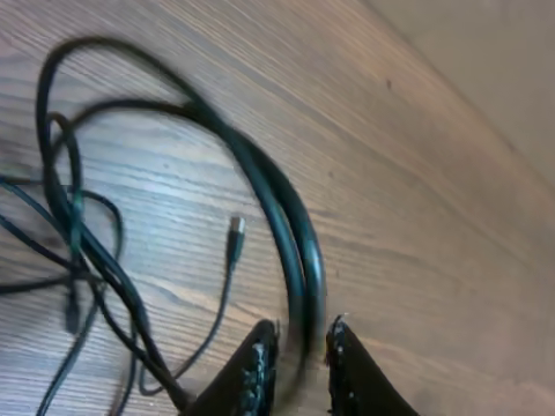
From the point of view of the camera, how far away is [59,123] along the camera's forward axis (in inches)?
11.29

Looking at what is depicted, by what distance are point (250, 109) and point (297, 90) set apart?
61 mm

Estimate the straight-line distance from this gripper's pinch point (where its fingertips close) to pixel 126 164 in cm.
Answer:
25.8

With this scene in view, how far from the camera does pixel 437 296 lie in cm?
51.4

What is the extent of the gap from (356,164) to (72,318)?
314 millimetres

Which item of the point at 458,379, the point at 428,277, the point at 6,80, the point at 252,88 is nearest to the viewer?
the point at 6,80

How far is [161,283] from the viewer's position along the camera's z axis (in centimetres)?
32.3

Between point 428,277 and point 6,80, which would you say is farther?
point 428,277

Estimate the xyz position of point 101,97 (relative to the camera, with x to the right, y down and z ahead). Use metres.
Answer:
(-0.135, -0.085, 0.300)

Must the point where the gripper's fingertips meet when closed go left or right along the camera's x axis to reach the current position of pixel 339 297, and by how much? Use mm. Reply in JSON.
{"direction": "right", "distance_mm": 63}

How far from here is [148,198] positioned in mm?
318

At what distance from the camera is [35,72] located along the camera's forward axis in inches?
11.00

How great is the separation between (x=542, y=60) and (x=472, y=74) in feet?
0.282

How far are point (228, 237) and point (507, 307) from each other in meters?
0.530

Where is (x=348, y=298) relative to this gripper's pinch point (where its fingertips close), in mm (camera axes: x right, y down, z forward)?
(76, 71, 334)

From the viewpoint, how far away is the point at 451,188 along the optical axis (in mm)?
530

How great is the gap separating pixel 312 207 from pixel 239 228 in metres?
0.087

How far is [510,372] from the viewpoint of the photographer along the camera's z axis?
61.8cm

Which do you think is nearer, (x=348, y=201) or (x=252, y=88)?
(x=252, y=88)

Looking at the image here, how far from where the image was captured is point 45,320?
28.2 cm

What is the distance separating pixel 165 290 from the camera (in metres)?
0.325

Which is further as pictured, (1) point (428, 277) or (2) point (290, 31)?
(1) point (428, 277)

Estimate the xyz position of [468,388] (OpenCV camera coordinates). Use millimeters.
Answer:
(297, 281, 555)

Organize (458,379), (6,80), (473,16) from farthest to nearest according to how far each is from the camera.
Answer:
1. (458,379)
2. (473,16)
3. (6,80)

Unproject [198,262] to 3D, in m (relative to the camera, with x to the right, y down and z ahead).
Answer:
(-0.069, 0.049, 0.339)

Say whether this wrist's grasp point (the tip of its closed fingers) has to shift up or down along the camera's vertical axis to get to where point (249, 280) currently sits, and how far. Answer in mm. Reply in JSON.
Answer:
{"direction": "down", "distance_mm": 36}

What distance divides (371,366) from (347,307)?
0.374 meters
